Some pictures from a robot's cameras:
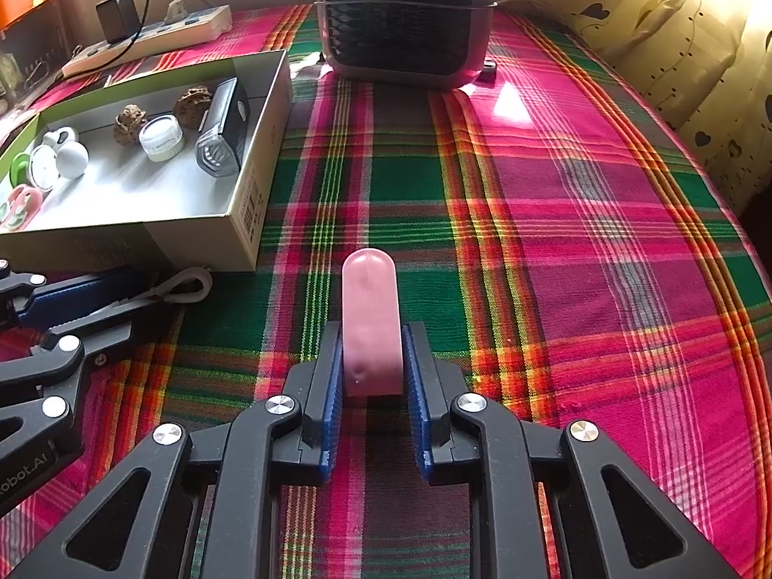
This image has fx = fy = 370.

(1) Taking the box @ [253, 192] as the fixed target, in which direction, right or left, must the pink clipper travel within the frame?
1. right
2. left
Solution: 2
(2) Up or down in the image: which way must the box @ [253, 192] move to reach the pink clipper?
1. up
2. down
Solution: 2
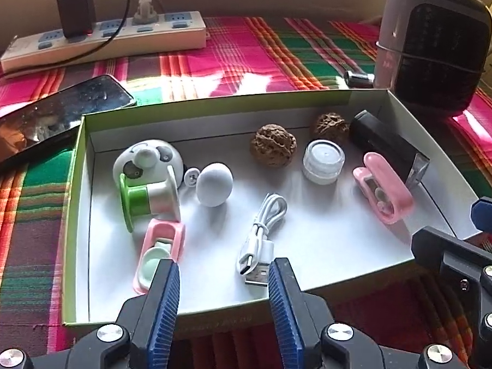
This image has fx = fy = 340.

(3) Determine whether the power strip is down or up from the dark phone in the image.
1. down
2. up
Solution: 2
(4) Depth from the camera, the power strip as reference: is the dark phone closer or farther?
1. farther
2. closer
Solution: 2
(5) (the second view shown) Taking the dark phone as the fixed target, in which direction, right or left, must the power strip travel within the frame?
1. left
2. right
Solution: 1
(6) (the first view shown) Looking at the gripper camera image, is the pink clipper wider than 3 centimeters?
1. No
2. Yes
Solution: 1
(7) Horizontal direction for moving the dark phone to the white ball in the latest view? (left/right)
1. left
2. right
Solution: 2
